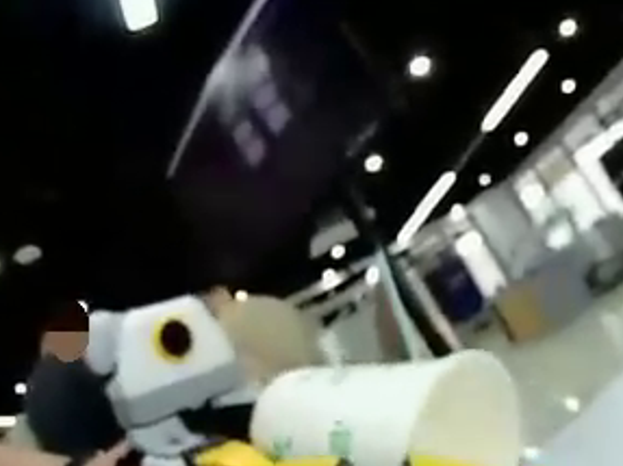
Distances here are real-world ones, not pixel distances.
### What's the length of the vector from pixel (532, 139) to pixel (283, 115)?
19.4 feet

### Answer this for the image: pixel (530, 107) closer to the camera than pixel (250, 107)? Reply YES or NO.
NO

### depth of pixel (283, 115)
2.5 feet

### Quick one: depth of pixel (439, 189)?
19.1 feet

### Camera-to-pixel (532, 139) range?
18.7 feet

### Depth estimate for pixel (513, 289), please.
16.5 feet

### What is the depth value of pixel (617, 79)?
15.5 feet

